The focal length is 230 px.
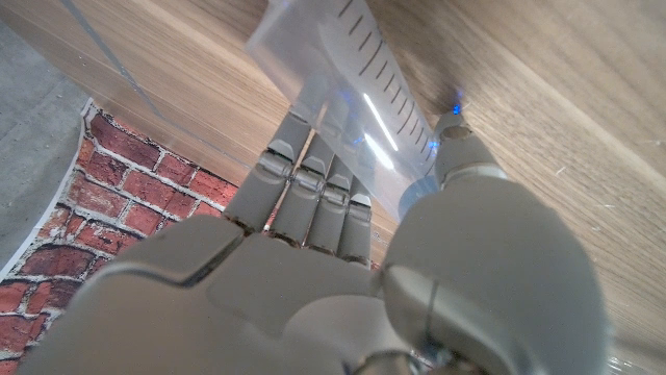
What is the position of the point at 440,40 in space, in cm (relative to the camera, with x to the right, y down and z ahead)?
(4.6, -6.3, 10.1)

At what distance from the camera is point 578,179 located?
0.434 feet

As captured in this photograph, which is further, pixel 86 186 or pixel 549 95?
pixel 86 186

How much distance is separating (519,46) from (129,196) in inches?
31.32

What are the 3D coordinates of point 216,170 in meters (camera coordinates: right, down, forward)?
(-0.299, -0.058, 0.576)

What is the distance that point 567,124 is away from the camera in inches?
4.27

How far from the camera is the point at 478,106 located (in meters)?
0.120

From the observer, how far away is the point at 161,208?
61.5cm

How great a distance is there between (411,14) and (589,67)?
0.228 ft

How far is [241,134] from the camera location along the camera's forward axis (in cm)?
30.1

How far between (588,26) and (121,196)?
2.694 ft

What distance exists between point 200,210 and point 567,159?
0.708m

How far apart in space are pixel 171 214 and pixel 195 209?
60 millimetres

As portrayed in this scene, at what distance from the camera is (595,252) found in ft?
0.602

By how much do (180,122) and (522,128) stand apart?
1.418 ft

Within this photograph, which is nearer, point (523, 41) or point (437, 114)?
point (523, 41)

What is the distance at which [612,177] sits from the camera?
0.122m

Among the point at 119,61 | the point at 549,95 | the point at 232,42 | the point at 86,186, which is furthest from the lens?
the point at 86,186

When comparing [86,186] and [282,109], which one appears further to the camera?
[86,186]

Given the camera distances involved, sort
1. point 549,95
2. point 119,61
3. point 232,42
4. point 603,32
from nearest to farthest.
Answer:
1. point 603,32
2. point 549,95
3. point 232,42
4. point 119,61

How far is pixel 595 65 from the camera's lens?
86 millimetres

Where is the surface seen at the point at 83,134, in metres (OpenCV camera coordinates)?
(-0.541, -0.120, 0.494)

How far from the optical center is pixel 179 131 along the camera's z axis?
42.4cm
